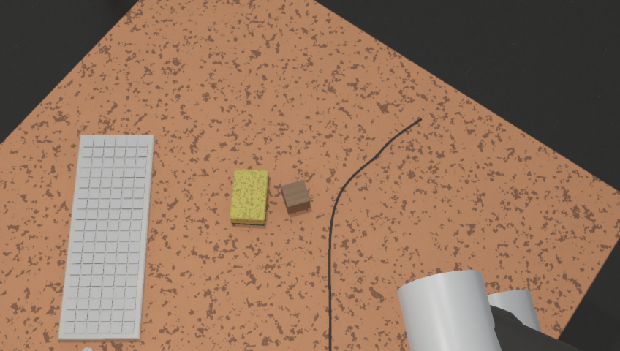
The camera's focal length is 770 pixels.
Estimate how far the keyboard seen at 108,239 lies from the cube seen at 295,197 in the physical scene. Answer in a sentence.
The distance separating the cube seen at 295,197 and the keyboard seen at 108,239 is roughly 0.32 m.
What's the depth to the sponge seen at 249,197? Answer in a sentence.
The sponge seen at 249,197 appears at a camera distance of 1.30 m.
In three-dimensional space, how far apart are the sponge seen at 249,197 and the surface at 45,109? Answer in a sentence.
As the crow flies, the sponge seen at 249,197 to the surface at 45,109 is 0.42 m.
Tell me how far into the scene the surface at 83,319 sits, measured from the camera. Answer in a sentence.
Measured from the camera, the surface at 83,319 is 1.24 m away.
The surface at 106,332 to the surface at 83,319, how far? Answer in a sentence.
The vector from the surface at 106,332 to the surface at 83,319 has a length of 0.04 m.
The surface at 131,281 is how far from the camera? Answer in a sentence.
In this image, the depth of the surface at 131,281 is roughly 1.26 m.
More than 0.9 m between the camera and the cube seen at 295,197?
Yep.
